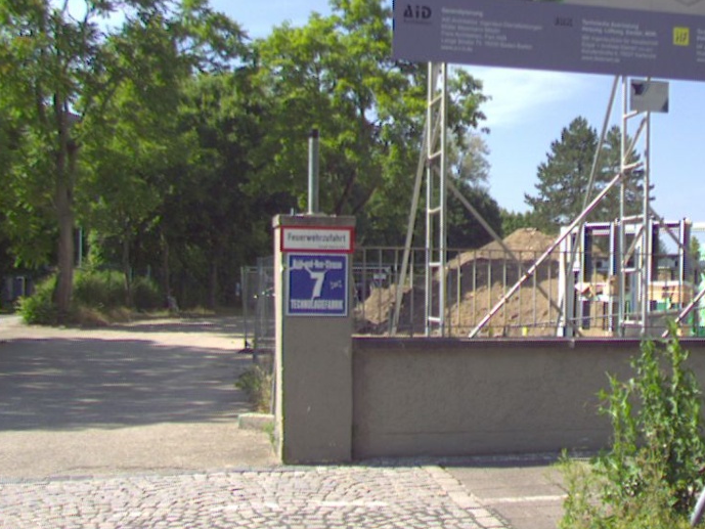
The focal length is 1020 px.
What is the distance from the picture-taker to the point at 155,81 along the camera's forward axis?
38.9 meters

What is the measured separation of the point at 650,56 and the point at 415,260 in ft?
9.84

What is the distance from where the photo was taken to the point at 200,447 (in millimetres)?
8924

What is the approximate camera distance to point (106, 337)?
31.1 metres

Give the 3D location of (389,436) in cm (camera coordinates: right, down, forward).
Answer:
(32, 138, 844)

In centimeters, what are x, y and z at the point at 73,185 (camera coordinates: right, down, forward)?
(-898, -248, 3434)

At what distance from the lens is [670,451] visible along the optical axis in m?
8.49

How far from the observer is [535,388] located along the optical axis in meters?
8.65

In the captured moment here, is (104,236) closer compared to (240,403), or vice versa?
(240,403)

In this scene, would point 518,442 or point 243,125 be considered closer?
point 518,442

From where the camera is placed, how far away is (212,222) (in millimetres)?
47343

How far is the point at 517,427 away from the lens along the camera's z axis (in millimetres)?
8603

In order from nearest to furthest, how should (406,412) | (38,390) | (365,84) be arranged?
1. (406,412)
2. (38,390)
3. (365,84)

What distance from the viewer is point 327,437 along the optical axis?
27.0ft

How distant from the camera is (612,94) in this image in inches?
398

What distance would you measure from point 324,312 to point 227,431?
2363 millimetres

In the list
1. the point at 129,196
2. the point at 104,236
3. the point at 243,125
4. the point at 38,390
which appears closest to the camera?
the point at 38,390

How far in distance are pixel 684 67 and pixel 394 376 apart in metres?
4.04

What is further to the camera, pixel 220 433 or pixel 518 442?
pixel 220 433

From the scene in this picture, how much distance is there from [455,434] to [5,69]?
26.2 m

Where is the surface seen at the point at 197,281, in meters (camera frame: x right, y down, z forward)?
(-8.26, 0.92, 56.48)

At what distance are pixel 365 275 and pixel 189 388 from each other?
7331 mm

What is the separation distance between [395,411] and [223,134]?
3856cm
